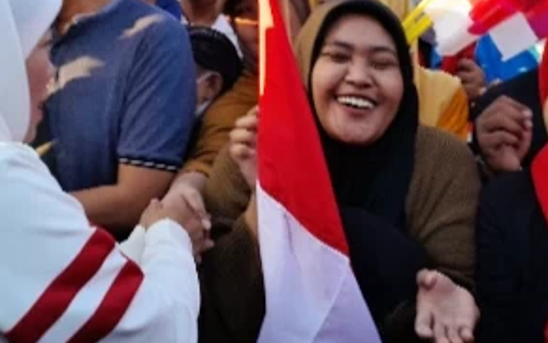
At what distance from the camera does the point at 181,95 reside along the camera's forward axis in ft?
9.92

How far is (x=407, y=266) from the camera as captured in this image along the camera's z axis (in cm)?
254

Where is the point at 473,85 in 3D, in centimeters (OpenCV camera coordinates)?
(72, -31, 379)

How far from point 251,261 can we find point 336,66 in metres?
0.57

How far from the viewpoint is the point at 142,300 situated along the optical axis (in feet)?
6.40

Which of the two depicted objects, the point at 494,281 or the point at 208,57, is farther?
the point at 208,57

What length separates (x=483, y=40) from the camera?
3.84 m

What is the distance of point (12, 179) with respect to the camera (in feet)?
6.02

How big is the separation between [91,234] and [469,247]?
3.48ft

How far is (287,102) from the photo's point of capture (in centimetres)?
252

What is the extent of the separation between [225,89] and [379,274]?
3.83 ft

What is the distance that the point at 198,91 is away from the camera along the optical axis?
11.5 ft

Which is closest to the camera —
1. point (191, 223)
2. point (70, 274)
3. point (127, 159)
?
point (70, 274)

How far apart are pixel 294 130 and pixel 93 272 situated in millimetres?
768

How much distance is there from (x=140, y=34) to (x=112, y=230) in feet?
1.81

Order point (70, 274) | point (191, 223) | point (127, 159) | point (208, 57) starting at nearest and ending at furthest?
point (70, 274)
point (191, 223)
point (127, 159)
point (208, 57)

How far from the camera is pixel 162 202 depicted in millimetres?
2488

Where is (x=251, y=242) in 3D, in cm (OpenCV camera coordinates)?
(-5, 17, 261)

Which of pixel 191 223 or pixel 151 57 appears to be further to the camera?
pixel 151 57

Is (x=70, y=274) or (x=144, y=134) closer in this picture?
(x=70, y=274)

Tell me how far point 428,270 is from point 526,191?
1.15ft

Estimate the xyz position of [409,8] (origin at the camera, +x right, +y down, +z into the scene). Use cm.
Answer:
(47, -57, 369)

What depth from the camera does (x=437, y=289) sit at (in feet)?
7.96
